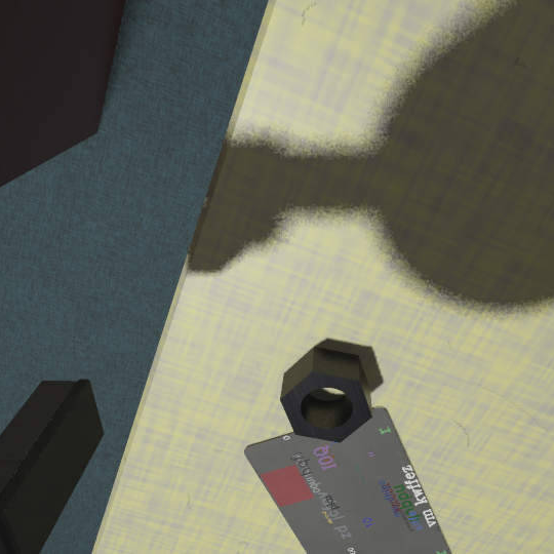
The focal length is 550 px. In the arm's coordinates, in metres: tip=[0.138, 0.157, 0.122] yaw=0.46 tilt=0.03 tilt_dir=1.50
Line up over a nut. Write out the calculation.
Nut: pixel (325, 412)
Where the gripper would land: (344, 290)
Gap right in the image ≈ -0.006 m
Gap up in the image ≈ -0.043 m
Image right, in the arm's axes = (cos(yaw), sin(yaw)) = (cos(0.46), sin(0.46)) = (0.896, 0.444)
Image up, in the arm's axes = (-sin(yaw), cos(yaw)) = (-0.444, 0.896)
Move = gap right × image right + gap up × image up = -0.006 × (0.896, 0.444) + (-0.043) × (-0.444, 0.896) = (0.014, -0.041) m
New position = tip + move = (0.138, 0.157) + (0.014, -0.041) = (0.152, 0.116) m
Length of the move = √(0.014² + (-0.041)²) = 0.043 m
Lined up before the move (within 0.02 m)? 0.043 ≥ 0.02, so no
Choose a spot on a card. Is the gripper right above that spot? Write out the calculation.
Card: pixel (349, 491)
Where the gripper would land: (344, 290)
Gap right in the image ≈ 0.003 m
Gap up in the image ≈ -0.085 m
Image right, in the arm's axes = (cos(yaw), sin(yaw)) = (cos(0.46), sin(0.46)) = (0.896, 0.444)
Image up, in the arm's axes = (-sin(yaw), cos(yaw)) = (-0.444, 0.896)
Move = gap right × image right + gap up × image up = 0.003 × (0.896, 0.444) + (-0.085) × (-0.444, 0.896) = (0.040, -0.075) m
New position = tip + move = (0.138, 0.157) + (0.040, -0.075) = (0.178, 0.082) m
Length of the move = √(0.040² + (-0.075)²) = 0.085 m
Lined up (within 0.02 m)? 0.085 ≥ 0.02, so no
